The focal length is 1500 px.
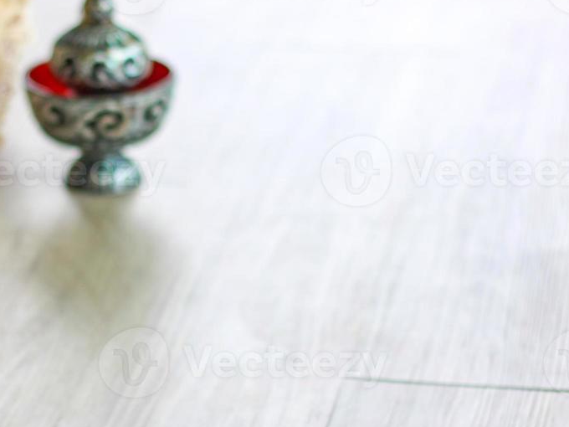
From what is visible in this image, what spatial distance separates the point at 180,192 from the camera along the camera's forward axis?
2.22 meters

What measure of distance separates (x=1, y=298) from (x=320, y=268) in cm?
42

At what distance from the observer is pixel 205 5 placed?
9.76 feet

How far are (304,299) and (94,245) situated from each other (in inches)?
12.7

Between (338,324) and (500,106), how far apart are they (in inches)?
31.5

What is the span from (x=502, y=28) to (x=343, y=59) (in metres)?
0.34

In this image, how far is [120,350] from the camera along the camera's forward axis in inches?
69.7

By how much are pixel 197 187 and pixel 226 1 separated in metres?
0.86

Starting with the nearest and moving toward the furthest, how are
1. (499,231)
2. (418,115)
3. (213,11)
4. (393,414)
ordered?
(393,414) → (499,231) → (418,115) → (213,11)

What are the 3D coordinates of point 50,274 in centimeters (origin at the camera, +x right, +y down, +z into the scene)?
(-31, 8, 196)

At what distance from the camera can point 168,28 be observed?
112 inches

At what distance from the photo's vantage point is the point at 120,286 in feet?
6.34

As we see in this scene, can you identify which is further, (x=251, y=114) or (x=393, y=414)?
(x=251, y=114)

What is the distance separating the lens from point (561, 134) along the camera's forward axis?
241 cm

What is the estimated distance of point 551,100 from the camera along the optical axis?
2.54 m

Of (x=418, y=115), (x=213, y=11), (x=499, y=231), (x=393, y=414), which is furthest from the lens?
(x=213, y=11)

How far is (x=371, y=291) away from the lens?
1.93m

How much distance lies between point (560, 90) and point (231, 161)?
62 cm

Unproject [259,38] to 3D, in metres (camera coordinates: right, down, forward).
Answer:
(-0.05, -0.33, 2.81)

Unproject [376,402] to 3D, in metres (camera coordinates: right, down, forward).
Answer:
(0.10, 0.21, 1.67)

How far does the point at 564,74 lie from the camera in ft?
8.67

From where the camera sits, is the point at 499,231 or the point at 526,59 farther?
the point at 526,59

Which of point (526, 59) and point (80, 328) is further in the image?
point (526, 59)
